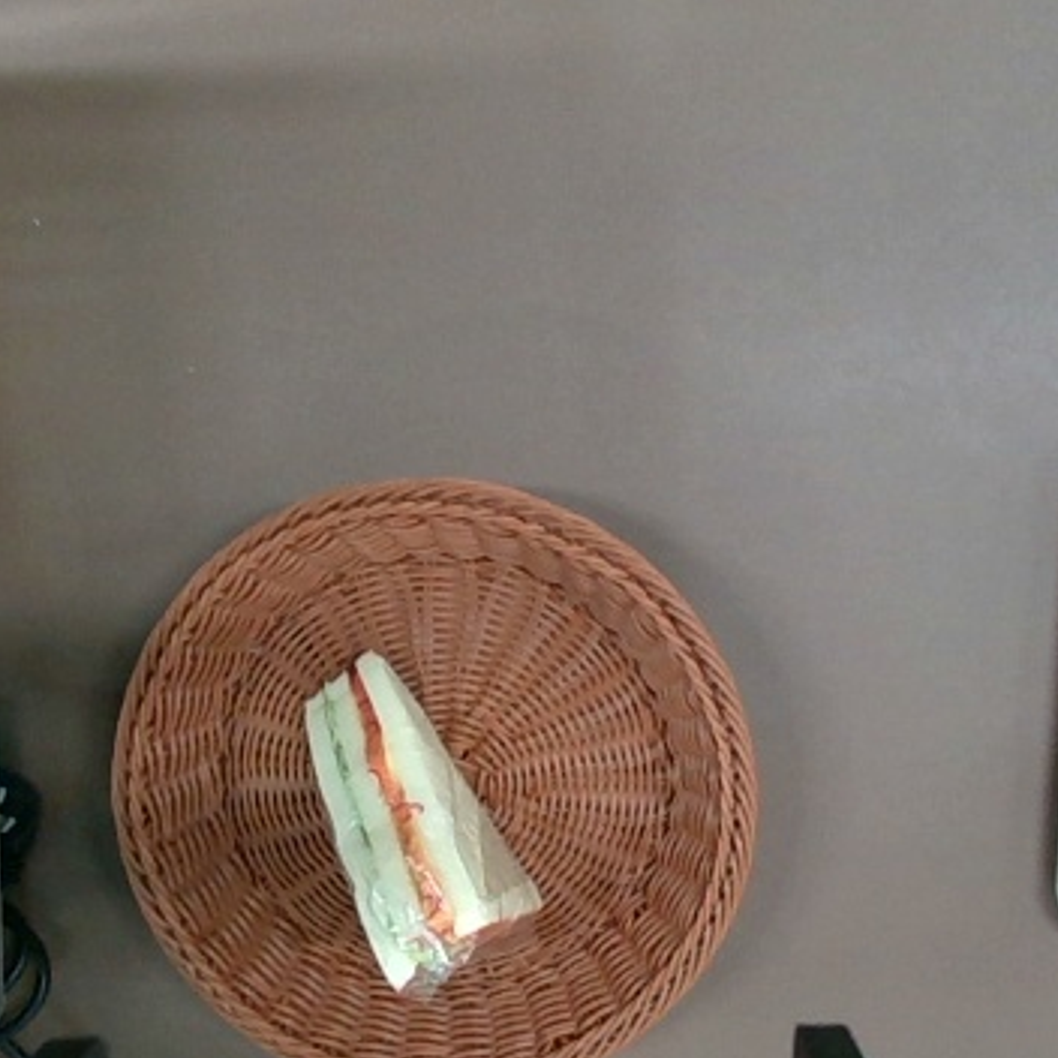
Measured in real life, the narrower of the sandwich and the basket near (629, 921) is the sandwich.
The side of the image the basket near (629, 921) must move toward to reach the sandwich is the left.
